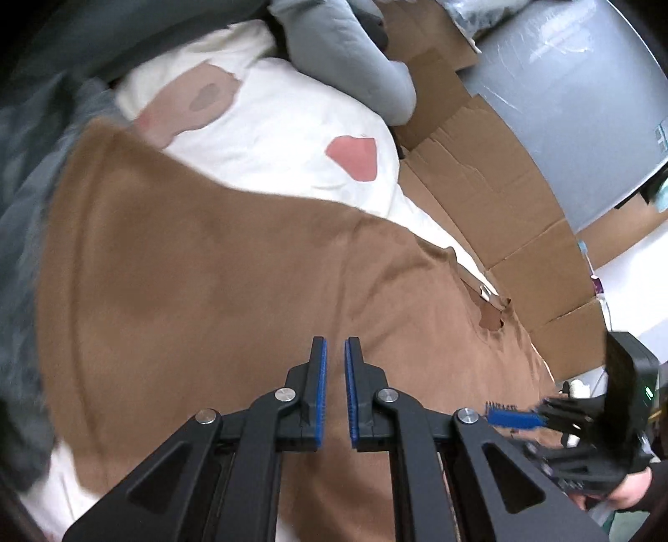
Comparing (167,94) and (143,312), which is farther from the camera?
(167,94)

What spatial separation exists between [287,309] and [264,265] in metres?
0.030

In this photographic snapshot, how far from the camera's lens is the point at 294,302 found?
0.512ft

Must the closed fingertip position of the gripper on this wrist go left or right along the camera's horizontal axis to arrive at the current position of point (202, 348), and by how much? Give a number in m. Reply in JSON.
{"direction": "left", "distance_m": 0.065}

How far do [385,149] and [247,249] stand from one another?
20.9 cm

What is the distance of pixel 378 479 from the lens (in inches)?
5.75

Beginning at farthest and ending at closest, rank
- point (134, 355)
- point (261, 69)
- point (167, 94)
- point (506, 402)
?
1. point (506, 402)
2. point (261, 69)
3. point (167, 94)
4. point (134, 355)

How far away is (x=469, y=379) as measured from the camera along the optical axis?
25.1cm

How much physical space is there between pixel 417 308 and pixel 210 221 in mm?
193

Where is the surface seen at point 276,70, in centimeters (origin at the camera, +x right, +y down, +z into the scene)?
(-6.2, -22.2, 19.8)

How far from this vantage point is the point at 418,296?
0.244 metres

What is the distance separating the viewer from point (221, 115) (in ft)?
0.550

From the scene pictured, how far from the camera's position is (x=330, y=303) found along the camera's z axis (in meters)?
0.172

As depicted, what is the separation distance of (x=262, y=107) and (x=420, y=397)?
0.293m

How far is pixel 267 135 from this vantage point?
18.5 cm

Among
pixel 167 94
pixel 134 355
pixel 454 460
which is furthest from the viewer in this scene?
pixel 167 94

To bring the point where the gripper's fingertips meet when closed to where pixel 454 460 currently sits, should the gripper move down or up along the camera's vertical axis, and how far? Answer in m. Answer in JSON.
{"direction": "down", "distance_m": 0.018}

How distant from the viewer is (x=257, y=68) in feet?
0.610

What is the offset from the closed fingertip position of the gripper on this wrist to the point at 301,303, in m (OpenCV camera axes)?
(-0.021, -0.021, 0.028)

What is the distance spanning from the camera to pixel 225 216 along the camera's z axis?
14.4cm

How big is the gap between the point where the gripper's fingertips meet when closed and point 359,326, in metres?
0.056

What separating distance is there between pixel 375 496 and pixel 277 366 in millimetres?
128

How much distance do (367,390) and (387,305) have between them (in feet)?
0.433

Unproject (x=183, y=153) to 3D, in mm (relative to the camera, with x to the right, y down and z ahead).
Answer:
(-121, -102, 160)

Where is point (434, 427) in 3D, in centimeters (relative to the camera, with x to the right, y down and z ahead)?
(3.0, 4.5, 6.5)

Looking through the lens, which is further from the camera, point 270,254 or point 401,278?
point 401,278

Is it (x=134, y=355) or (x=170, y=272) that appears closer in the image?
(x=134, y=355)
